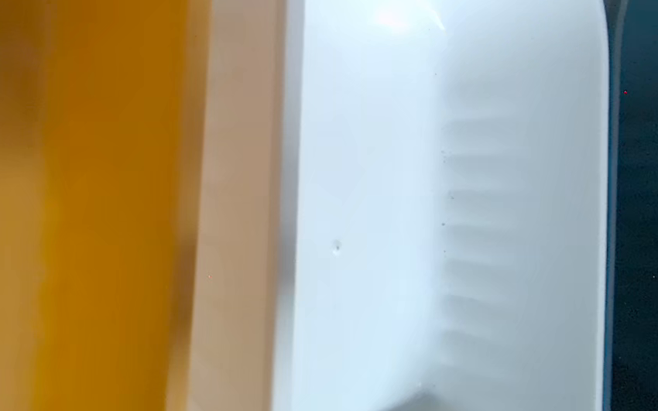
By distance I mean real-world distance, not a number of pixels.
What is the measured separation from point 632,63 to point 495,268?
18.8 cm

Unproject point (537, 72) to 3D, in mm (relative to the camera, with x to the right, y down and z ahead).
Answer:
(85, -54, 243)

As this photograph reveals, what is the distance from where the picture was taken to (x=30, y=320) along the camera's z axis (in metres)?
0.136

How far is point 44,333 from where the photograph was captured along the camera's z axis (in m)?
0.139

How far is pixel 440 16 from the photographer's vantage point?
9.77 inches

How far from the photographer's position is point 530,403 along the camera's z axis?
0.254m

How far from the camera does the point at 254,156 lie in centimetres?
12.0

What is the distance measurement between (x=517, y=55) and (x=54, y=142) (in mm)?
196

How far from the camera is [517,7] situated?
0.235 m

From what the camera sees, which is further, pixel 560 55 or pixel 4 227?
pixel 560 55

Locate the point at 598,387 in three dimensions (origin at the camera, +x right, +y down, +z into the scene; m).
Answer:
(0.100, 0.065, 0.239)

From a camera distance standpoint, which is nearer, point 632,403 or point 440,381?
point 440,381

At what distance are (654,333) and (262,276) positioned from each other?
0.338 m

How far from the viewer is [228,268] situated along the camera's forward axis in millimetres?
128

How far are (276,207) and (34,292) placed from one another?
0.077m

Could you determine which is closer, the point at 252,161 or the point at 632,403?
the point at 252,161

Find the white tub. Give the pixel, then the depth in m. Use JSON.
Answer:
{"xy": [440, 104], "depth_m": 0.260}

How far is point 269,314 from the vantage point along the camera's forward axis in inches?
4.67
